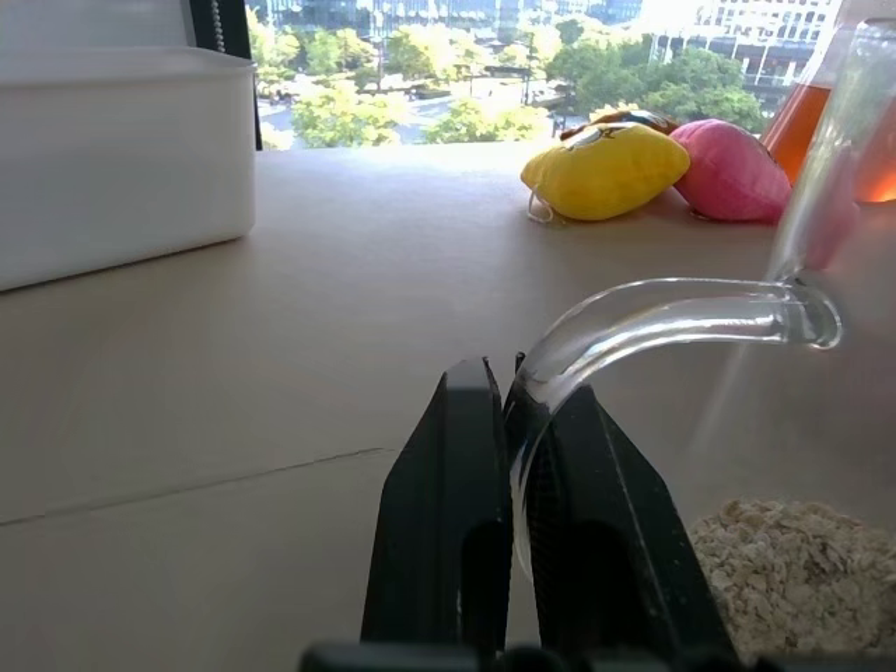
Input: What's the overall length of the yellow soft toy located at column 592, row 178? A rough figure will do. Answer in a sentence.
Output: That's around 0.08 m.
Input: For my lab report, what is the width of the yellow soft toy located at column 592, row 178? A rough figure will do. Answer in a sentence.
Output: I'd put it at 0.06 m.
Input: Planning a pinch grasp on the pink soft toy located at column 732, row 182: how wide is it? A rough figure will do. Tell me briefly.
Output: 0.06 m
